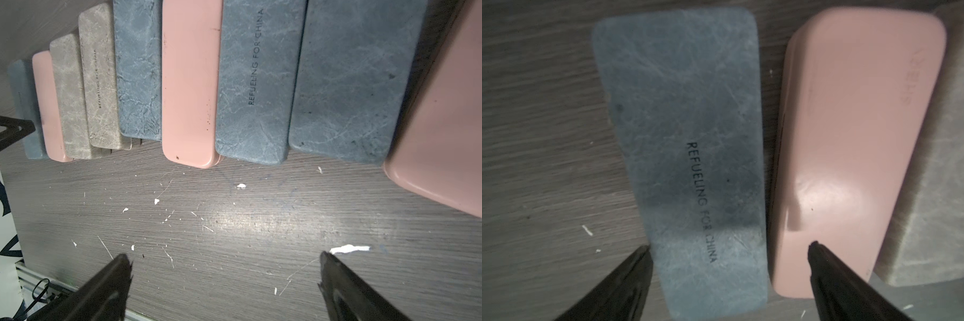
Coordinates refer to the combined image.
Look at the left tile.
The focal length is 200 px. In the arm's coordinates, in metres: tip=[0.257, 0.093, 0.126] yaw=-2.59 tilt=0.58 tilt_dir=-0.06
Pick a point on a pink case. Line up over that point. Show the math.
Pink case: pixel (459, 120)
Where the gripper would land: (287, 190)
Gap right in the image: about 0.101 m
Gap up in the image: about 0.065 m
Image right, in the arm's axes = (cos(yaw), sin(yaw)) = (cos(-2.59), sin(-2.59)) = (-0.852, -0.524)
Image up, in the arm's axes = (-sin(yaw), cos(yaw)) = (0.524, -0.852)
Move = gap right * image right + gap up * image up = 0.101 * (-0.852, -0.524) + 0.065 * (0.524, -0.852) = (-0.052, -0.108) m
New position = tip + move = (0.257, 0.093) + (-0.052, -0.108) = (0.205, -0.015) m
Distance to move = sqrt((-0.052)^2 + (-0.108)^2) = 0.120 m
Lined up already (within 0.02 m)? 0.120 >= 0.02, so no
